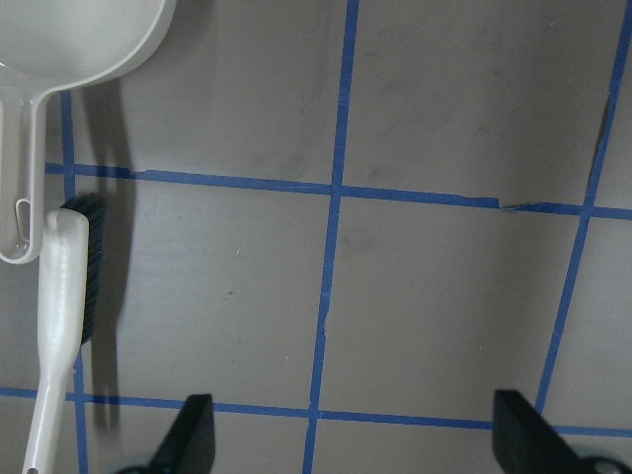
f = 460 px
Q: How far to the side of the end effector does the dustpan handle at column 23, row 113 lie in millimetres? No need to be exact. Don't use digits.
A: two hundred thirty-one millimetres to the left
Q: How far ahead of your fingertips is the dustpan handle at column 23, row 113, counting only the way the gripper faces in millimetres? No need to be exact. Don't use digits.
A: one hundred eighty-eight millimetres
Q: For the hand to aim right at the dustpan handle at column 23, row 113, up or down according to its camera?
A: up
